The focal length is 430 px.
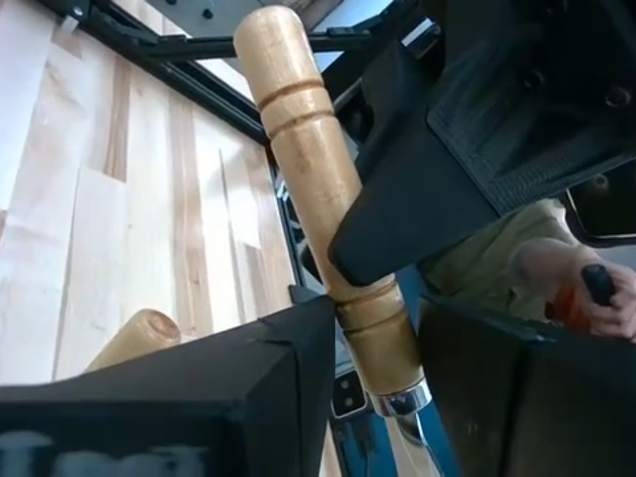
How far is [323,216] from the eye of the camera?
0.099 meters

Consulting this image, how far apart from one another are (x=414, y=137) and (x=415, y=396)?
6.2cm

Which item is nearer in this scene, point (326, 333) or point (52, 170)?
point (326, 333)

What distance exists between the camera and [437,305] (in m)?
0.092

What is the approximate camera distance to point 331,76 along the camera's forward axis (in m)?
0.620

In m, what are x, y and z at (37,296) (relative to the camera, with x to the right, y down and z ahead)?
(-0.198, 0.041, 0.310)

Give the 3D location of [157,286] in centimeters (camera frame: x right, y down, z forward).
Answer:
(-14.5, 4.4, 39.4)

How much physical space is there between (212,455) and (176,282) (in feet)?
1.314

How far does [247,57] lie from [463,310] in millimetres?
74

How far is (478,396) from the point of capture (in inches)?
2.71

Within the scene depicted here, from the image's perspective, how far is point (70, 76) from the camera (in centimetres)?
46.7

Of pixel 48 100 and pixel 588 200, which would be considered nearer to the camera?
pixel 588 200

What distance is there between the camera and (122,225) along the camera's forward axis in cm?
40.4

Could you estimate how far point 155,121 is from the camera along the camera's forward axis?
1.759 feet

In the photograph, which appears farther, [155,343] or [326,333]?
[155,343]

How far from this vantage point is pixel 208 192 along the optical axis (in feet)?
1.757

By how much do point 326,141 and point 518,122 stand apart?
0.041 metres

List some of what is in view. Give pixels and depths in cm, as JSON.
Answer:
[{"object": "metal collar", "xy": [403, 400], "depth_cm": 10.3}, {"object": "wooden handle", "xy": [310, 147], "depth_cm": 9.8}]
